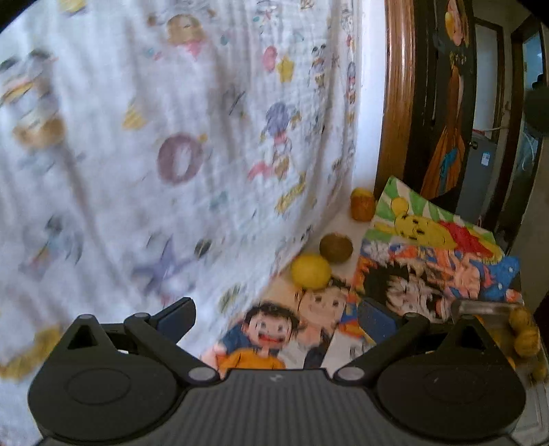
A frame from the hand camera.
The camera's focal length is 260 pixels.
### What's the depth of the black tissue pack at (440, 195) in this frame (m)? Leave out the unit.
Not in this picture.

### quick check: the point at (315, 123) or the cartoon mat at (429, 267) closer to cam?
point at (315, 123)

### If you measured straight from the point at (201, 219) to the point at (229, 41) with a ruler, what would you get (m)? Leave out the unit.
0.143

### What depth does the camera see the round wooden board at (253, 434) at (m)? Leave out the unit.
Not in the image.

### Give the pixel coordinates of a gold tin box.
Not found.

